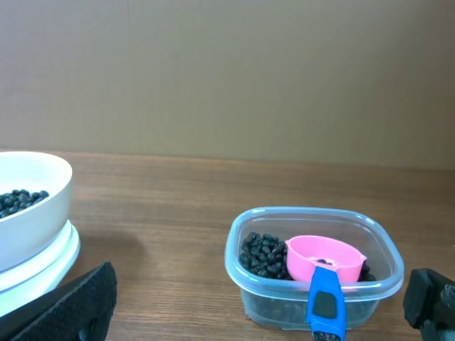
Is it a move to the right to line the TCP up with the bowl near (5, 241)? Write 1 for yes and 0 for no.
0

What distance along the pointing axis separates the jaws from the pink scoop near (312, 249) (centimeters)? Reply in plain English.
The forward offset of the pink scoop near (312, 249) from the gripper's fingertips along the gripper's axis is 19.3 centimeters.

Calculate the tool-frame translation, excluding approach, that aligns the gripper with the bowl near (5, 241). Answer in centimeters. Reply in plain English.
In the end effector's frame, pointing the fingers straight at the bowl near (5, 241) calls for a shift of 21.8 centimeters to the left and 8.8 centimeters down.

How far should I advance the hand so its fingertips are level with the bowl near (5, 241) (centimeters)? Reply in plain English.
Along the tool axis, the bowl near (5, 241) sits beyond the tool tip by 13.3 centimeters.

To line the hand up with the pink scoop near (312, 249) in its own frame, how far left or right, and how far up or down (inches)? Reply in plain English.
The in-plane displacement from the gripper axis to the pink scoop near (312, 249) amounts to 1.9 inches to the right and 5.7 inches down.

